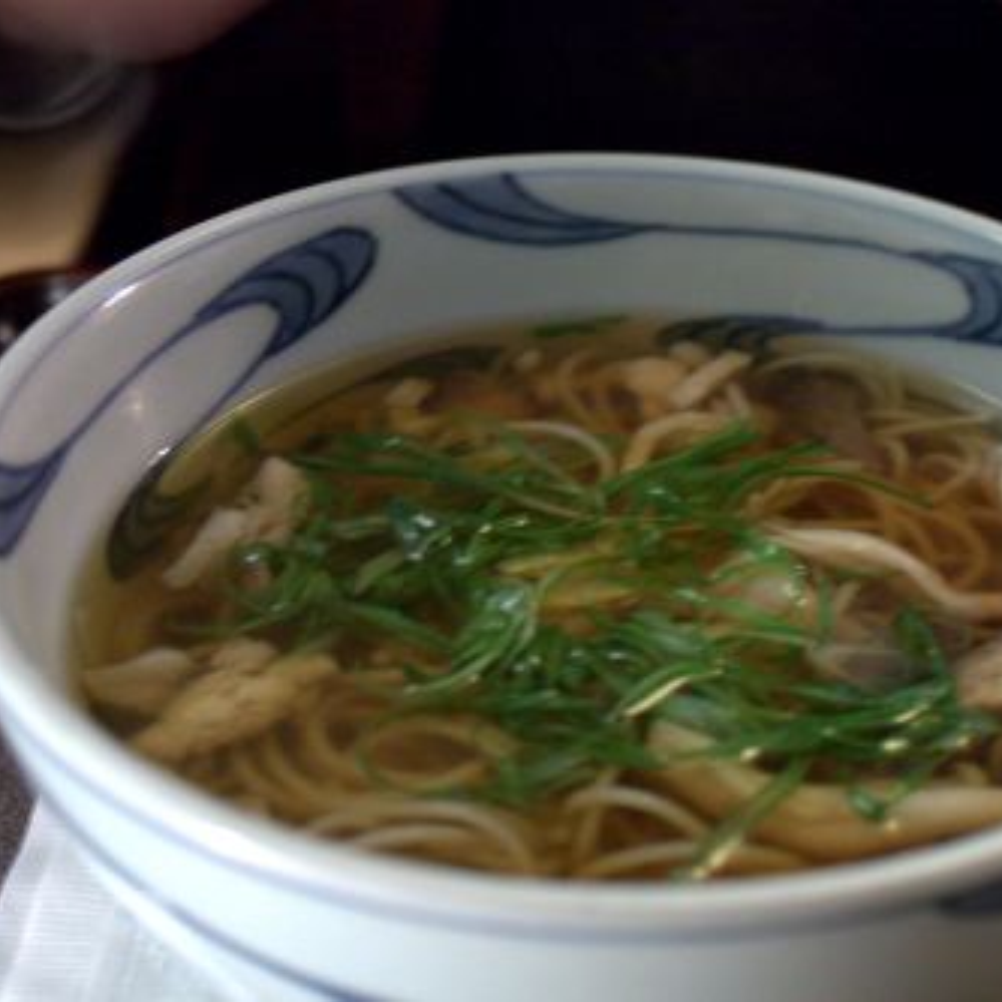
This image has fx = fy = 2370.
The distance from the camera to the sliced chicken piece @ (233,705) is 324 mm.
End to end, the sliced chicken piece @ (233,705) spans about 29 mm.
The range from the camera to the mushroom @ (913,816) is 299 mm.
